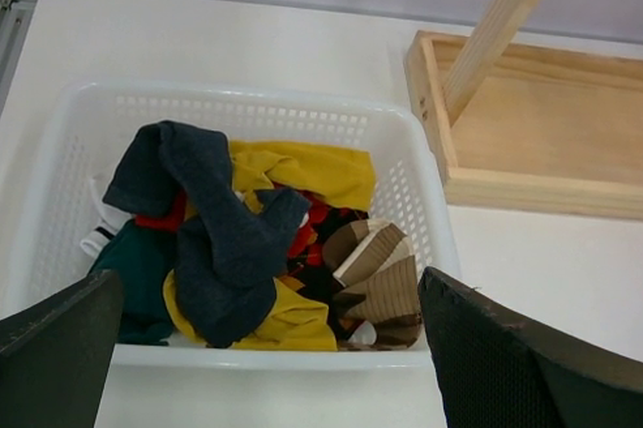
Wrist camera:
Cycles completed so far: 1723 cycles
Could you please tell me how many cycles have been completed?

1723 cycles

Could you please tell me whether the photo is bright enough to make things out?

Yes, the scene is lit well enough to see things clearly, though the image is a little soft.

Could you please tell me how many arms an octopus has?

An octopus has eight arms.

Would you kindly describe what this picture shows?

A white plastic basket holding crumpled fabric items in several colours sits on a white surface beside a wooden tray-like frame, with dark gripper jaws at the bottom edge.

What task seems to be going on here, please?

Picking or sorting fabric items

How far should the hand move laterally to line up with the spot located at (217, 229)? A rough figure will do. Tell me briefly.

4 cm to the left.

